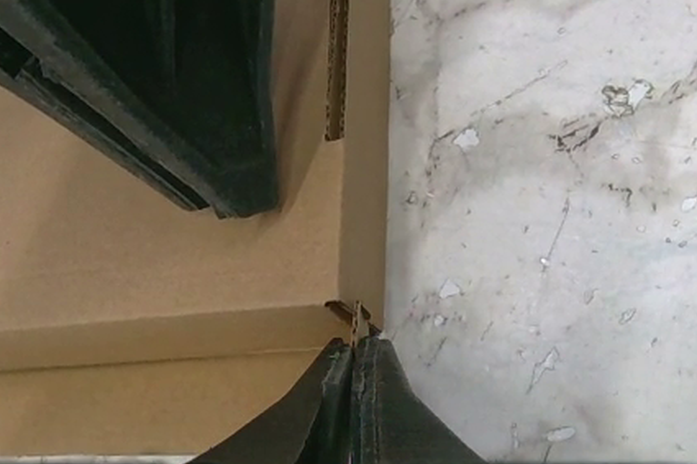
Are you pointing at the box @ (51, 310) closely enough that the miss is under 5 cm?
nope
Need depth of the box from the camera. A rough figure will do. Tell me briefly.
16 cm or so.
